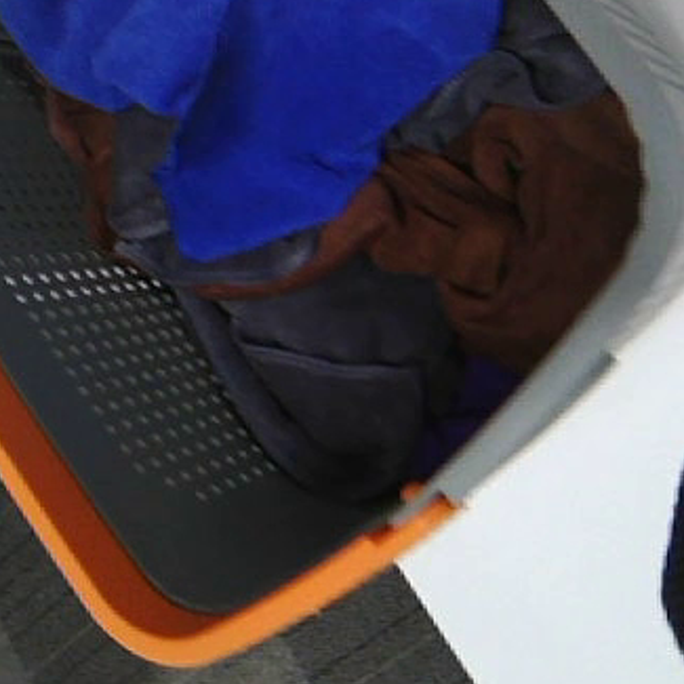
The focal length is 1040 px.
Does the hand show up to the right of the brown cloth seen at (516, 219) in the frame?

nope

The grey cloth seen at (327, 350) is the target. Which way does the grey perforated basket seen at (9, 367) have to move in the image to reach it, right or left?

right

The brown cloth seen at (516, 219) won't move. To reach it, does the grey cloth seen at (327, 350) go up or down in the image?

up

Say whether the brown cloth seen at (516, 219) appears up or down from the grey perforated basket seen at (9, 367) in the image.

up

